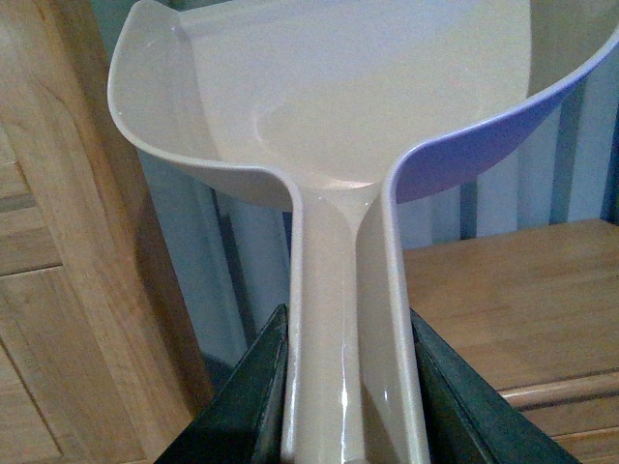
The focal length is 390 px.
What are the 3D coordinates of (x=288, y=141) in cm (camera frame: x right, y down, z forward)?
(-1.0, -4.9, 19.8)

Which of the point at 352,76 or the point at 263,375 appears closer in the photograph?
the point at 263,375

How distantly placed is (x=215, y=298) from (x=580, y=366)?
0.634 metres

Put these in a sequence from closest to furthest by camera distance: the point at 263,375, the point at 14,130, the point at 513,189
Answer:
the point at 263,375 → the point at 14,130 → the point at 513,189

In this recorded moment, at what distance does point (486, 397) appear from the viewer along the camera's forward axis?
0.221ft

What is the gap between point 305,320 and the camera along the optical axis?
8.5 centimetres

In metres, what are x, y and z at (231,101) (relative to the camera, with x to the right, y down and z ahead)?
(-0.043, -0.076, 0.216)

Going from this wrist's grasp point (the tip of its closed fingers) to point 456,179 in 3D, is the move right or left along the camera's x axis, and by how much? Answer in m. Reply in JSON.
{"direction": "right", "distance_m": 0.037}

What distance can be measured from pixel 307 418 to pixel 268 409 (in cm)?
1.4

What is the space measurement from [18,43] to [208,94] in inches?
5.12

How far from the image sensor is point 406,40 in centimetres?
19.9

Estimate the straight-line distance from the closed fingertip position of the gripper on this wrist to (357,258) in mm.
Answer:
17

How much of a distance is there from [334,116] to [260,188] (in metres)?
0.094

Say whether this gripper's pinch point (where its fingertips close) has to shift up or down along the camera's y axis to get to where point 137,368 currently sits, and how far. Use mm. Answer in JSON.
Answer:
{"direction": "down", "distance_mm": 92}

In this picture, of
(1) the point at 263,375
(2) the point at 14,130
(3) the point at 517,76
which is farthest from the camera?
(2) the point at 14,130

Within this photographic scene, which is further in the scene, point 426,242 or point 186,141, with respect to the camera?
point 426,242

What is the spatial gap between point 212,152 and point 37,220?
174 millimetres

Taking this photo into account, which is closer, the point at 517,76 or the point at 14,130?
the point at 517,76

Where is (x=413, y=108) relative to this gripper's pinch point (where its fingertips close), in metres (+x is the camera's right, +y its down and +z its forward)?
(0.041, -0.083, 0.084)

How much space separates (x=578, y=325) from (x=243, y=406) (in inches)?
22.04

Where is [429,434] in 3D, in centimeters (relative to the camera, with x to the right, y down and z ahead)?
(2.4, 4.0, 7.7)

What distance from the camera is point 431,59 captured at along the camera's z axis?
19.3 centimetres

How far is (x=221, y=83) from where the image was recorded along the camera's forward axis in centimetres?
22.0

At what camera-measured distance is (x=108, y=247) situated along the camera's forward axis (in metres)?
0.292

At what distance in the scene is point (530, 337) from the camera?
48.6cm

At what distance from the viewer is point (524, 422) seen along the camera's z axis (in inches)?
2.50

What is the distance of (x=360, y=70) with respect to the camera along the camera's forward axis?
7.93 inches
